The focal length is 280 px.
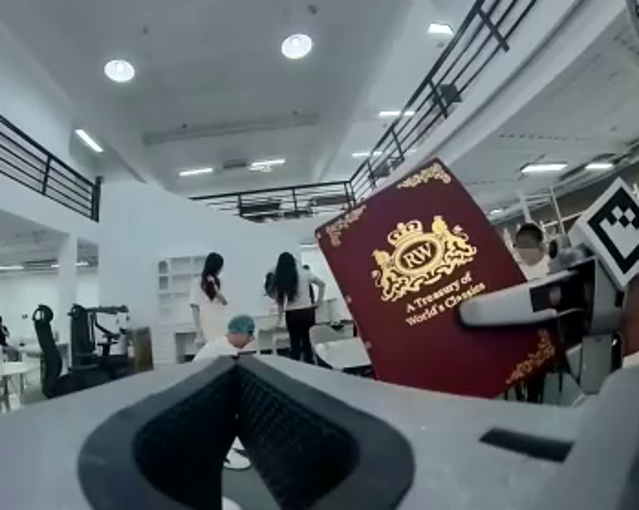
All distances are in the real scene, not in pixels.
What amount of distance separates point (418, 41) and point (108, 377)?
7619mm

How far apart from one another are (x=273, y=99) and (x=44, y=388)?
7272mm

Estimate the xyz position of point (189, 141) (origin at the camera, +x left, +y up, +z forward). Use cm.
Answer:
(379.1, 346.4, 724.2)

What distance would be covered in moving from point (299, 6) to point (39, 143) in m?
5.27

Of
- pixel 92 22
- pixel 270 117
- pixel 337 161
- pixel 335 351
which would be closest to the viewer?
pixel 335 351

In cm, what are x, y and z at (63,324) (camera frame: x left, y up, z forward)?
(397.4, -129.4, 317.0)

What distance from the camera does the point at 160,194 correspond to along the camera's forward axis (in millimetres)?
4721

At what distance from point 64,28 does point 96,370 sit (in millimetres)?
5761

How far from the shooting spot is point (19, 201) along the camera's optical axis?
2.22 meters

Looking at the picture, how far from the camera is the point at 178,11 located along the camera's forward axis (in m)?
3.30

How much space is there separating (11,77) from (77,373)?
452.0 centimetres

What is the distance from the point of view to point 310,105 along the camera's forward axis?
694.6 cm

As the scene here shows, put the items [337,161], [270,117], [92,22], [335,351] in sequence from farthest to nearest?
1. [337,161]
2. [270,117]
3. [92,22]
4. [335,351]

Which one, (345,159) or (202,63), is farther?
(345,159)

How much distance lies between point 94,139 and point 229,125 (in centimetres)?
386.8

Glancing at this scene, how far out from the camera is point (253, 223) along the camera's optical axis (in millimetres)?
5207

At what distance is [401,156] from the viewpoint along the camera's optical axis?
195.33 inches

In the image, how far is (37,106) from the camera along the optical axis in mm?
2612

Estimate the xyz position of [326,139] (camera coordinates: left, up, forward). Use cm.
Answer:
(-36.5, 369.6, 867.5)

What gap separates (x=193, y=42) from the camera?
4.06 meters

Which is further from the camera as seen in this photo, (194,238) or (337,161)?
(337,161)

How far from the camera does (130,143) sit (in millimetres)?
6000
